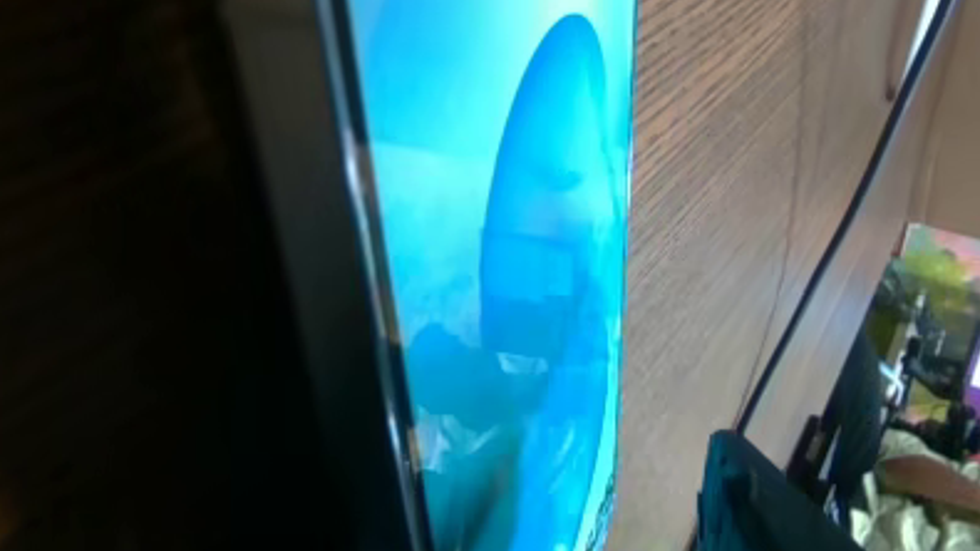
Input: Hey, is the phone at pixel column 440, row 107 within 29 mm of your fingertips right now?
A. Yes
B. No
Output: B. No
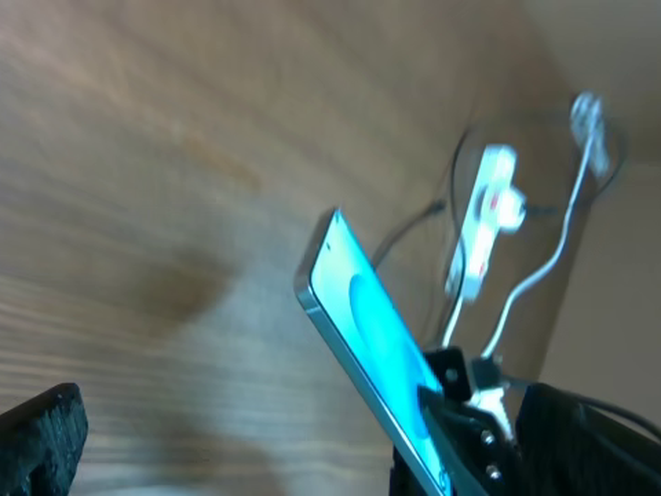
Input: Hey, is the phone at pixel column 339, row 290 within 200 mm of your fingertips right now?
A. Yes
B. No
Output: A. Yes
